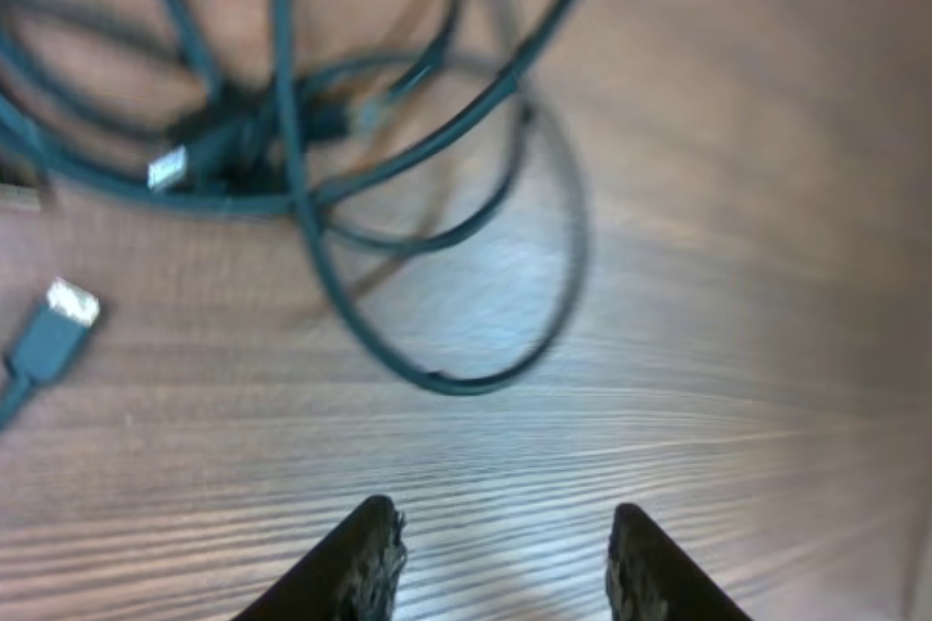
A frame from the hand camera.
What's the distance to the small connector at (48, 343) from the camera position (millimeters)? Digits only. 173
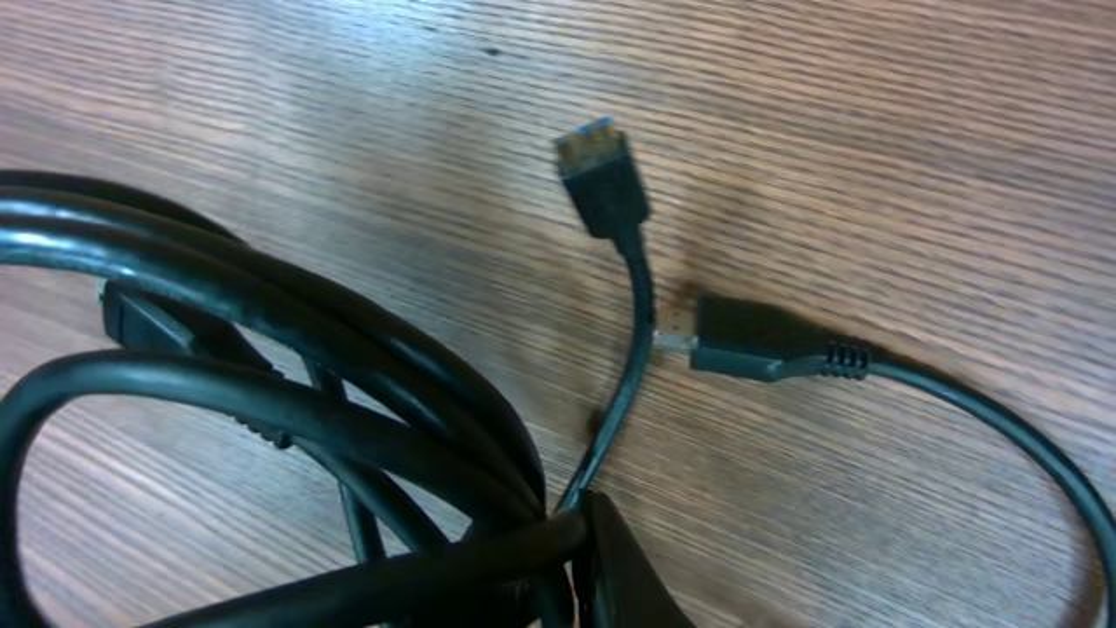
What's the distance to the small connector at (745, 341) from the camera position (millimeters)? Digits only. 140
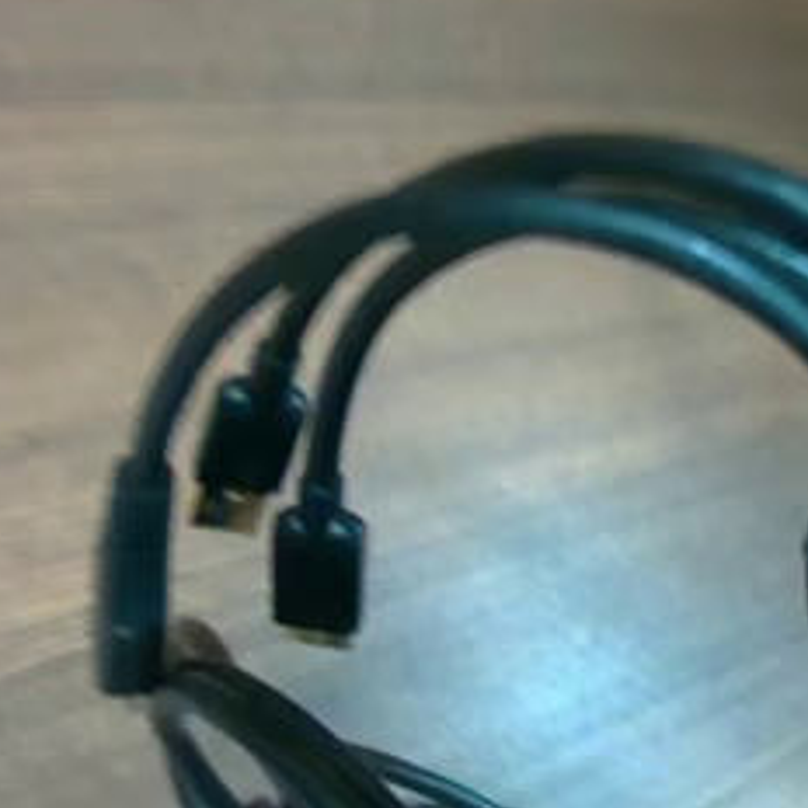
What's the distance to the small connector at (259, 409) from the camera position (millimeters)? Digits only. 171
